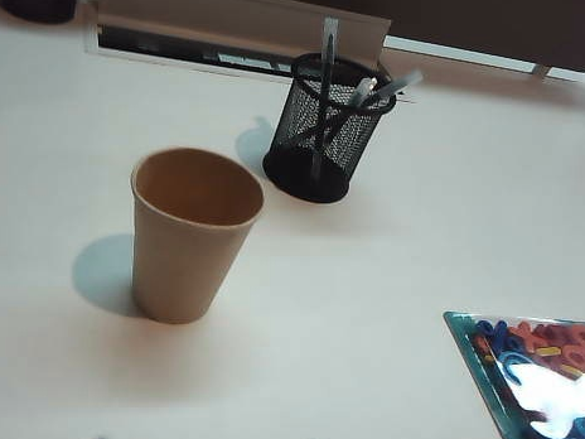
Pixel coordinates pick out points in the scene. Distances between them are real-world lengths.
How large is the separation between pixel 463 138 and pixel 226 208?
0.424m

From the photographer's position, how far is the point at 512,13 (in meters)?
0.852

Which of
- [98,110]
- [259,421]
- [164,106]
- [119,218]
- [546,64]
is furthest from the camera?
[546,64]

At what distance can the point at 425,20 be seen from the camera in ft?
2.702

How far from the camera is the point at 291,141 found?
486mm

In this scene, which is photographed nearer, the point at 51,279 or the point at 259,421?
the point at 259,421

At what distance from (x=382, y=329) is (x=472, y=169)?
0.295 meters

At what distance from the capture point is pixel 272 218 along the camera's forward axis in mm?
469

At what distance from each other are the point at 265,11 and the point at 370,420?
53.3cm

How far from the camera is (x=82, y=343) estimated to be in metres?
0.325

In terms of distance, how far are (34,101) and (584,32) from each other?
2.648ft

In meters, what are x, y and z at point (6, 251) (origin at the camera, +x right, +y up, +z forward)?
(-0.183, -0.021, 0.359)

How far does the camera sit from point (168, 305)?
343 millimetres

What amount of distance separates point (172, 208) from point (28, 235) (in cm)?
10.2

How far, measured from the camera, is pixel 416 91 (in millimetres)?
759

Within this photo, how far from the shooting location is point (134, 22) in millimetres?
671

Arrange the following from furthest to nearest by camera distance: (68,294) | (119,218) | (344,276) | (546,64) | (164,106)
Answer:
(546,64)
(164,106)
(344,276)
(119,218)
(68,294)

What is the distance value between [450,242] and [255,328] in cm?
22.8

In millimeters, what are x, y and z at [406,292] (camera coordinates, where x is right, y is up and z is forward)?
(89, -57, 451)

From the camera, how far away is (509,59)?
930 mm

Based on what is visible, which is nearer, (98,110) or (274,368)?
(274,368)

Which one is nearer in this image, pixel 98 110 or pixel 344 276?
pixel 344 276

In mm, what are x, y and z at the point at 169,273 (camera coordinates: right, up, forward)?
(-70, -31, 321)
